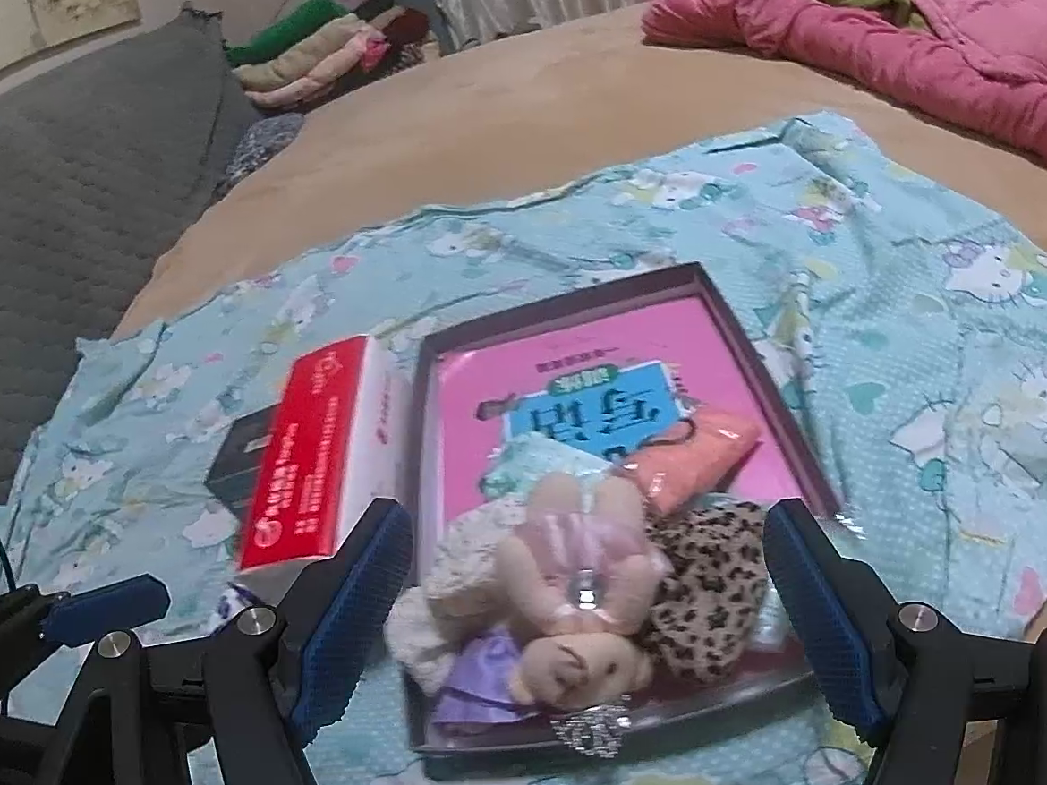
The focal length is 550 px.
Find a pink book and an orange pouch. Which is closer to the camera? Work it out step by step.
Pink book: pixel (514, 400), depth ≈ 39.0 cm
Orange pouch: pixel (702, 454), depth ≈ 28.8 cm
Comparison: 28.8 < 39.0
Answer: orange pouch
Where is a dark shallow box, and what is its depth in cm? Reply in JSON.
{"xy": [729, 328], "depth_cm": 37.6}
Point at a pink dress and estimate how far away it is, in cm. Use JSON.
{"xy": [577, 579], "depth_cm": 21.2}
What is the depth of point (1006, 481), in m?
0.25
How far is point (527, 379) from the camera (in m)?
0.40
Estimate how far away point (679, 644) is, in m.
0.20
